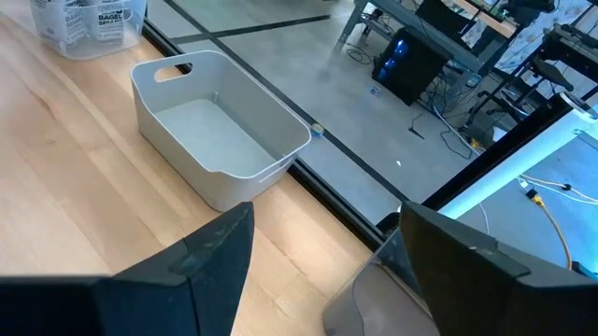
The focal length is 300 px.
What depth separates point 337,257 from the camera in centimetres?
38.4

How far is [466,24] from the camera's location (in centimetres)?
239.6

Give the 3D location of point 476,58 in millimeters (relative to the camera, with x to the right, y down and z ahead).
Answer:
(1430, -884, 2439)

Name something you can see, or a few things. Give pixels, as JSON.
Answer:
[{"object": "clear container", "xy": [89, 26]}]

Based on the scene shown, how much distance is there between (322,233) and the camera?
1.310ft

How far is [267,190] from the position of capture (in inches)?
16.11

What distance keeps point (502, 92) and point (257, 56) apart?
2.586 meters

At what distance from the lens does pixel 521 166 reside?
1277mm

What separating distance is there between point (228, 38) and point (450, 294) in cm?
246.6

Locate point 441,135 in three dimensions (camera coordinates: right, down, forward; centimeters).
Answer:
(120.8, -27.1, 257.2)

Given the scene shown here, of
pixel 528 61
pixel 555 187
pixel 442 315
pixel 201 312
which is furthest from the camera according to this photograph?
pixel 555 187

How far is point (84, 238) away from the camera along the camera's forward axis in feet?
0.947

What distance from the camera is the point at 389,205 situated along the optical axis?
5.808 feet

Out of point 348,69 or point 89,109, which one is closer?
point 89,109

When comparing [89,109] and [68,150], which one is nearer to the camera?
[68,150]

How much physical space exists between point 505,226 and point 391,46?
1660 millimetres

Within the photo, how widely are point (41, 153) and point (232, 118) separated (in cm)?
23.2

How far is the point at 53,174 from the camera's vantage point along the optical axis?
31.6cm
